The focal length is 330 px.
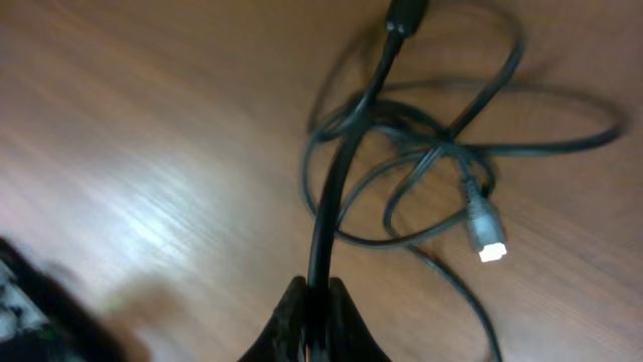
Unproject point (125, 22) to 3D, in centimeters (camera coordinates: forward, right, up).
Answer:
(36.0, -21.6, 17.5)

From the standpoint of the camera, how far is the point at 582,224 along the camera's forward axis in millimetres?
210

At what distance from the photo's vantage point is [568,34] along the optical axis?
0.696 feet

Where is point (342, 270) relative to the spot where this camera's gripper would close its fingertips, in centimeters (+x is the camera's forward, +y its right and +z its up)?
(17.5, 1.9, -4.1)

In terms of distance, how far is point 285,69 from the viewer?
0.288 metres

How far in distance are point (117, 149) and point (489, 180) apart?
37.6 centimetres

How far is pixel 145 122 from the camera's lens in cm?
34.9

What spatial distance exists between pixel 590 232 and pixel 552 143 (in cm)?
6.2

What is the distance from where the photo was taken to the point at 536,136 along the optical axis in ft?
0.719

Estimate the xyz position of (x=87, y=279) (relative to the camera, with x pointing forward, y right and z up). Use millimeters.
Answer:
(385, -276, -119)

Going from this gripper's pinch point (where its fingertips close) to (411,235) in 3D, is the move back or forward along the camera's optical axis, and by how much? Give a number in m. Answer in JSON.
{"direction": "forward", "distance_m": 0.155}

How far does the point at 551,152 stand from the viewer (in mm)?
216

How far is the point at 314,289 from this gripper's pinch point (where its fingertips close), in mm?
12

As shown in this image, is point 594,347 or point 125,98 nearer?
point 594,347

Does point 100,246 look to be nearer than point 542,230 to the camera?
No

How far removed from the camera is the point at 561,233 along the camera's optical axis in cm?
21.4

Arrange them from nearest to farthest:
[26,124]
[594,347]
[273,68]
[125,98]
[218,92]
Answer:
[594,347], [273,68], [218,92], [125,98], [26,124]

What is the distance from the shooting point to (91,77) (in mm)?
380

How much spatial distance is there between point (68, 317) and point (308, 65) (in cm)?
41.1

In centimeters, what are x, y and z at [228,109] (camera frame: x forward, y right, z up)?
(31.0, -8.6, 6.7)

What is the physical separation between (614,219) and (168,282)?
1.242 feet

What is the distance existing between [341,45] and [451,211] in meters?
0.158

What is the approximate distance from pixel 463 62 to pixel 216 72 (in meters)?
0.220

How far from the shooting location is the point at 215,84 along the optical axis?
31.5 cm

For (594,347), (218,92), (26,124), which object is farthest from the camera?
(26,124)

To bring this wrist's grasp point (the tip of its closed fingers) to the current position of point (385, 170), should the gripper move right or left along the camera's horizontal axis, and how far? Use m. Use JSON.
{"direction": "right", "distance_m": 0.052}

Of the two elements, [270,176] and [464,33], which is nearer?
[464,33]
